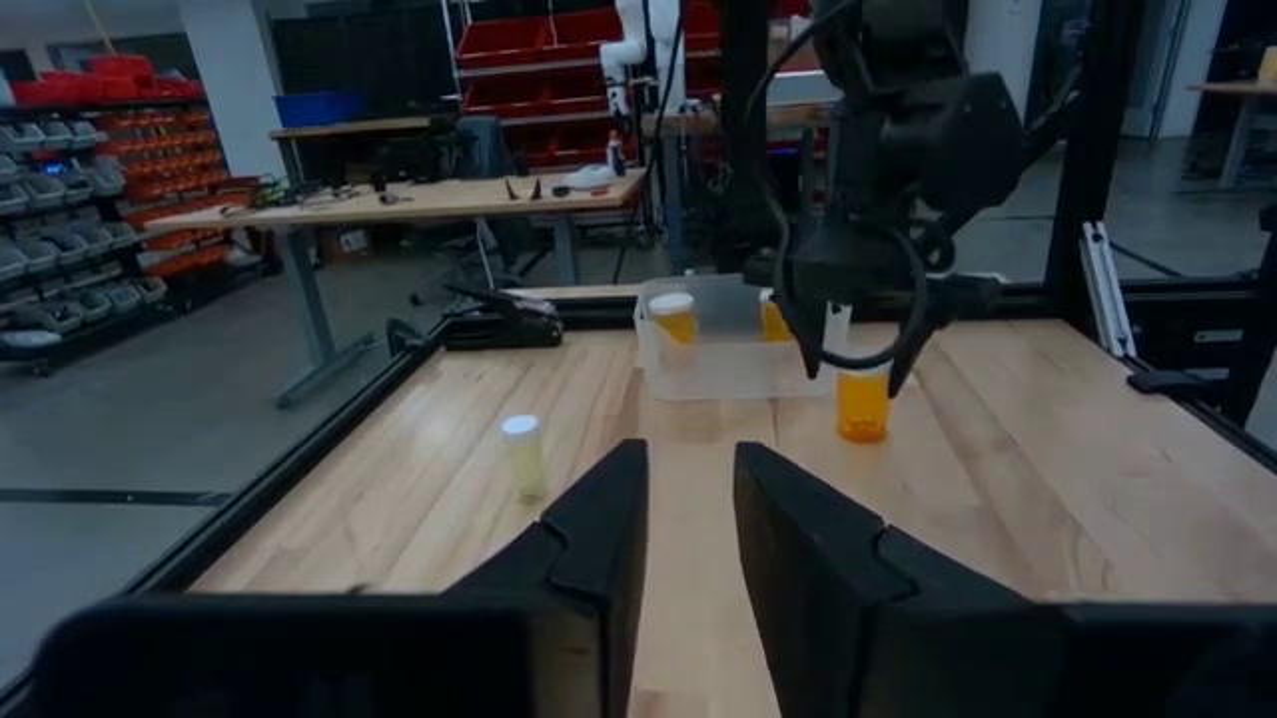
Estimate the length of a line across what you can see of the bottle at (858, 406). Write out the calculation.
Physical size ≈ 3.9 cm
Edge pixels: (837, 406), (888, 406)
Size in pixels = 888 − 837 = 51 px
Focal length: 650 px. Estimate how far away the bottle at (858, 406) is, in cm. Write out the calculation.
Distance = focal length × physical size / size in pixels = 650 × 3.9 / 51 = 49.7 cm
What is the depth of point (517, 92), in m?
3.620
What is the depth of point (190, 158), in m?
4.122
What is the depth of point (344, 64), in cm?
408.9
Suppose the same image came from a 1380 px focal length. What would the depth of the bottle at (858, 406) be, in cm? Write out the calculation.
Distance = focal length × physical size / size in pixels = 1380 × 3.9 / 51 = 105.5 cm
